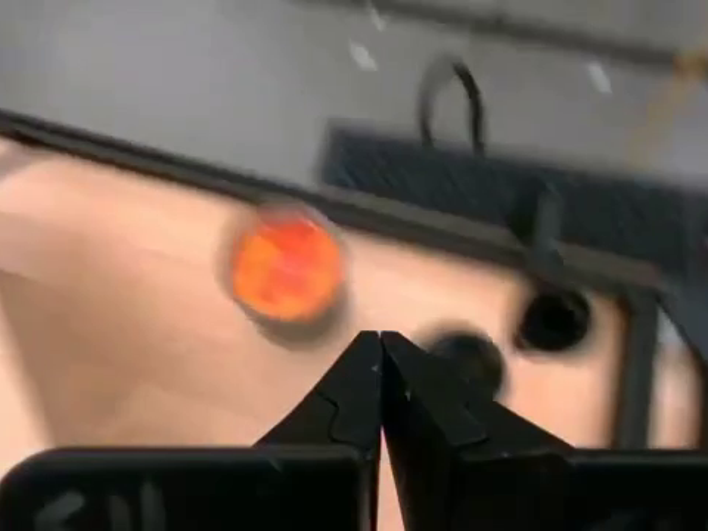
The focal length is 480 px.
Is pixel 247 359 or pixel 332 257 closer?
pixel 332 257

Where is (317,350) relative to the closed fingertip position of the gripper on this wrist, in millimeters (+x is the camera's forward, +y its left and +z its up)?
(243, 32, -44)

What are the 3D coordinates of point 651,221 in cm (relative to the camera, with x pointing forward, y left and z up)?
(37.8, -22.9, 3.4)

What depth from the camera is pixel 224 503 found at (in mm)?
35

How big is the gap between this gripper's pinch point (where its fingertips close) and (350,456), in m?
0.07

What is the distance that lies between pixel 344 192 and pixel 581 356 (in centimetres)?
21.5

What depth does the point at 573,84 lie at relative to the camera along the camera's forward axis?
1480 mm

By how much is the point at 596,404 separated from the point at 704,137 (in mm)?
1443

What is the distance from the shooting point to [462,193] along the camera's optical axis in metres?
0.39

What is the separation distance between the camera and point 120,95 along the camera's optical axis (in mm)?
1463

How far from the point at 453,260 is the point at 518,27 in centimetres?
147.5

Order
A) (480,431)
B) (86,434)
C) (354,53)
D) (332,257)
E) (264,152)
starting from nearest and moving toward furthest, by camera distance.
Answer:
(480,431) → (332,257) → (86,434) → (264,152) → (354,53)

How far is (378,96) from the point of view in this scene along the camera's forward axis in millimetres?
1462

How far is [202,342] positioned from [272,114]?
3.967 ft

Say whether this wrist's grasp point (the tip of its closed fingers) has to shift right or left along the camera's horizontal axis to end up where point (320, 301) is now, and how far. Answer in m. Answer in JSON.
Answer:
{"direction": "left", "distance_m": 0.025}

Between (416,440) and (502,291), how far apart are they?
0.31 metres

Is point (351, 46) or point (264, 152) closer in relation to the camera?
point (264, 152)

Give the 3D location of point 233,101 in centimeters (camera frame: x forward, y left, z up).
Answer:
(145.4, 37.4, 50.9)

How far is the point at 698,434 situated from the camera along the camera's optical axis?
0.33m

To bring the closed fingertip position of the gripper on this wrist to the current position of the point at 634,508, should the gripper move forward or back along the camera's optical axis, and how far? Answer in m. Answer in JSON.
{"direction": "back", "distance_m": 0.073}

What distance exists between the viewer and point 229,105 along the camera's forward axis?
145.0 cm

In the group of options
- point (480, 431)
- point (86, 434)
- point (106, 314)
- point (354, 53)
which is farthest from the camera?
point (354, 53)

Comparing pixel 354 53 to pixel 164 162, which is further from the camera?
pixel 354 53

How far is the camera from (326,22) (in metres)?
1.56

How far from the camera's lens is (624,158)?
4.581ft

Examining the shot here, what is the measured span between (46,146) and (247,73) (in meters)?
1.21

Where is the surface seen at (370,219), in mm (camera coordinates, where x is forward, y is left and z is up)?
(371, -13, 36)
